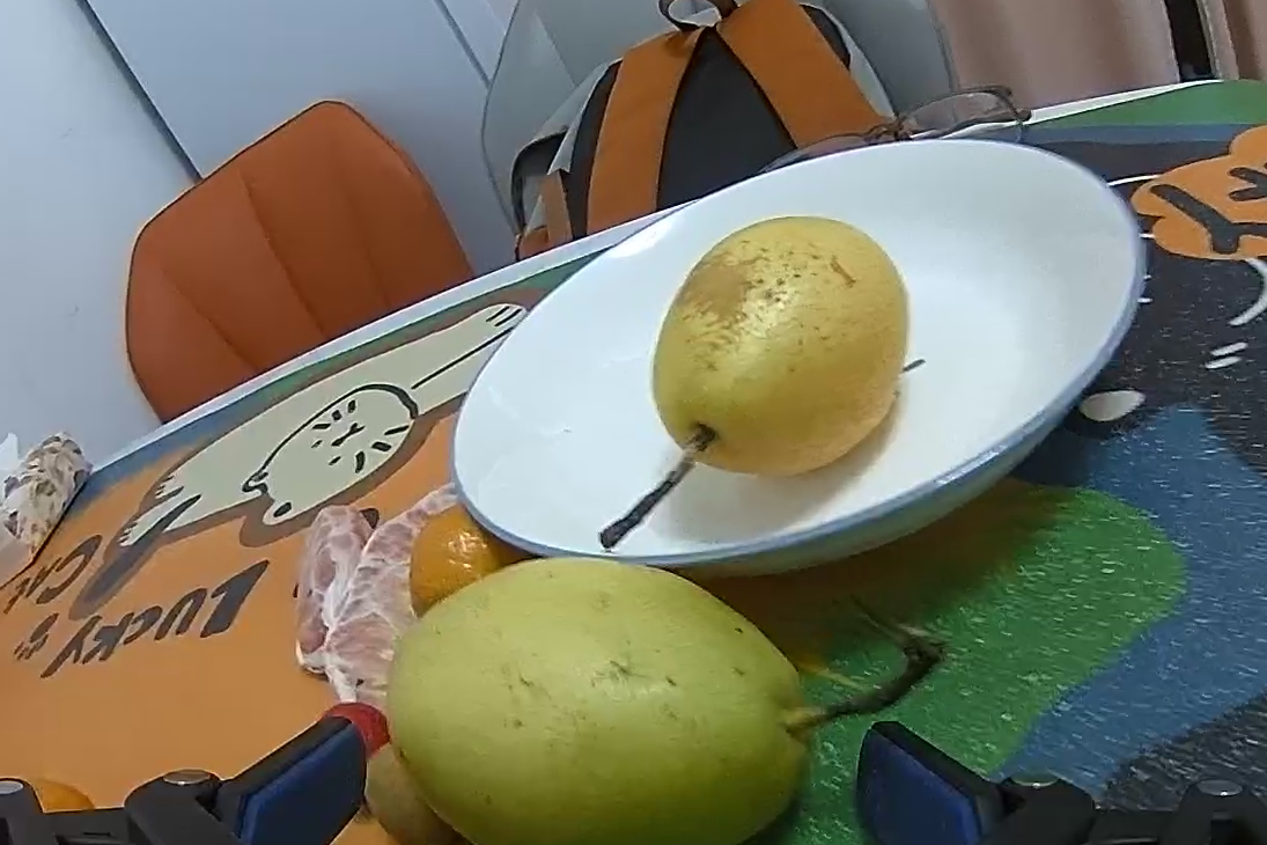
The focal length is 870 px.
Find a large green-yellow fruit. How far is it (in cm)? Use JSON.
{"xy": [591, 717], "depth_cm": 13.4}
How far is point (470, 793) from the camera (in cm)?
14.1
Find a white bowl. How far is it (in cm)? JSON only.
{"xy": [1022, 262], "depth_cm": 22.5}
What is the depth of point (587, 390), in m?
0.29
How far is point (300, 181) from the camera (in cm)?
101.5
